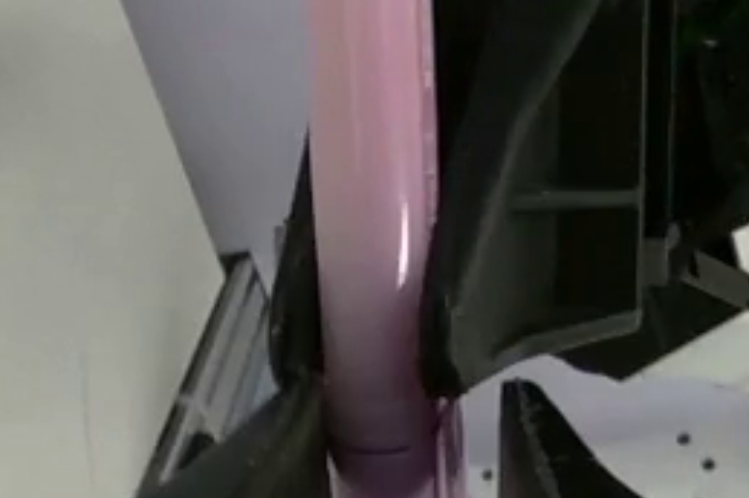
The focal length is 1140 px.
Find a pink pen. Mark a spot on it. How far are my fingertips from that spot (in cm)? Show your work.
Where the fingertips would meet: pixel (407, 402), depth ≈ 14.9 cm
Pink pen: pixel (394, 441), depth ≈ 14.7 cm
Ahead = object depth − fingertip depth = 14.7 − 14.9 = -0.2 cm
Right of the fingertips ≈ -0.2 cm
Down from the fingertips ≈ 0.5 cm
Straight-line distance = √(ahead² + right² + down²) = √((-0.2)² + (-0.2)² + 0.5²) = 0.6 cm
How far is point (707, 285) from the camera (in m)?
0.340
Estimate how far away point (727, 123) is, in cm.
28.5
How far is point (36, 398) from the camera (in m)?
0.532
